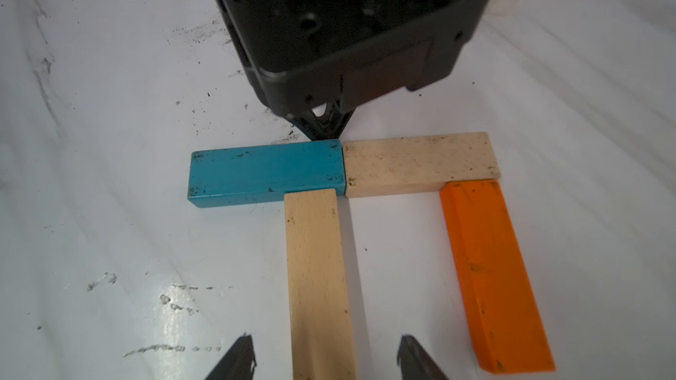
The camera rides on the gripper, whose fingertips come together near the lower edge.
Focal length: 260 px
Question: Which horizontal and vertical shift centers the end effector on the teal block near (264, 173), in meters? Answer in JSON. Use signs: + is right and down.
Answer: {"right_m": -0.036, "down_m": -0.037}

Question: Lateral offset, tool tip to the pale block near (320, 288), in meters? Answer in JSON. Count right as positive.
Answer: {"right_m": -0.003}

